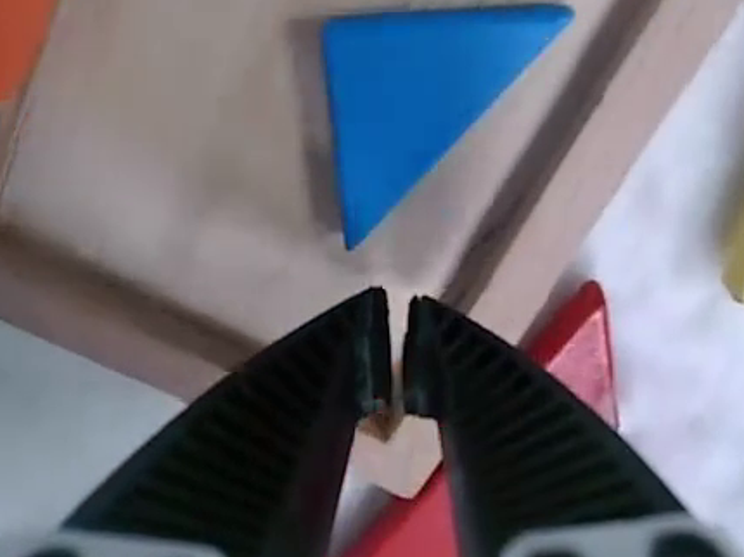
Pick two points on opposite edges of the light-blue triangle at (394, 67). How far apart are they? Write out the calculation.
Real size ≈ 2.5 cm
Opposite edges: (341, 16), (464, 133)
Size in pixels = √((464 − 341)² + (133 − 16)²) = 170 px
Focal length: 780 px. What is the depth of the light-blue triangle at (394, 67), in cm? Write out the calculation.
Distance = focal length × real size / size in pixels = 780 × 2.5 / 170 = 11.5 cm
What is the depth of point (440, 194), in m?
0.127
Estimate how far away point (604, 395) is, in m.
0.132
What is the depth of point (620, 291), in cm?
13.4
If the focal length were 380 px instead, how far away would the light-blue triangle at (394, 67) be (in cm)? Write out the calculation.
Distance = focal length × real size / size in pixels = 380 × 2.5 / 170 = 5.6 cm
